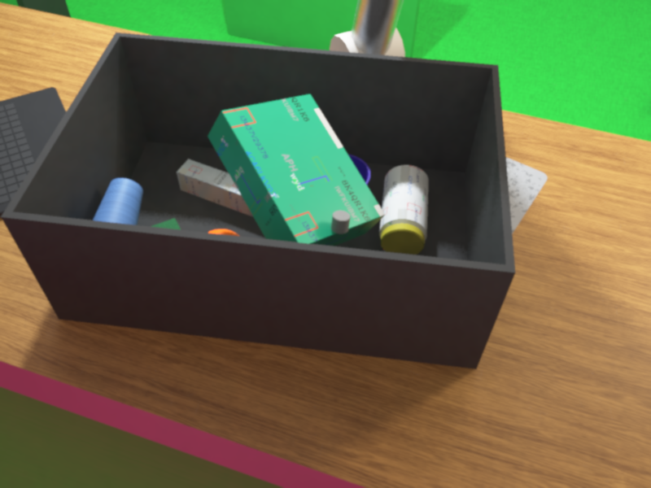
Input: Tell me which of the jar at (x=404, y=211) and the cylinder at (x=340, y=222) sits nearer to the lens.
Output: cylinder
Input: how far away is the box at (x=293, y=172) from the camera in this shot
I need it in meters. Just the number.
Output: 0.858
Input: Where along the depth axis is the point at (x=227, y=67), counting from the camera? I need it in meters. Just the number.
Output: 1.011
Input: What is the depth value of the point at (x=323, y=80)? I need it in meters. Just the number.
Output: 1.007
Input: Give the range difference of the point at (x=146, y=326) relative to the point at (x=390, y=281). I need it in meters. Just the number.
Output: 0.153
